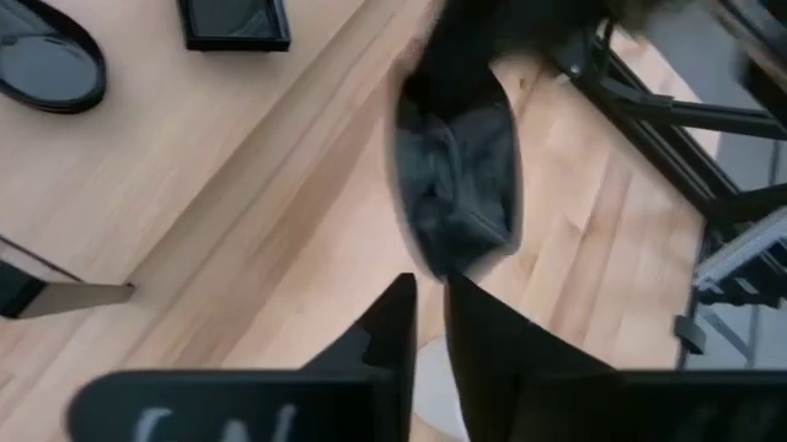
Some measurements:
In the camera's picture, would you move the gripper up or down to point at the glossy black teardrop plate at <53, 65>? Tell me briefly. -> Camera frame says up.
In the camera's picture, would you move the gripper up or down to point at the glossy black dish at <239, 25>? Tell me briefly. -> Camera frame says up.
What distance separates the glossy black teardrop plate at <53, 65> from the camera? No need to be exact. Tell me briefly. -> The glossy black teardrop plate at <53, 65> sits about 8 inches away.
Given the gripper's current pointing direction, how far ahead of the fingertips is the glossy black dish at <239, 25>? No need to be exact. Tell me briefly. -> Roughly 7 inches ahead of the tips.
State the lateral offset of the glossy black teardrop plate at <53, 65> with respect to the gripper tips. No need to be exact. Tell me briefly. -> From here, 7 inches left.
left shift needed to align gripper with the glossy black dish at <239, 25>? -> Yes
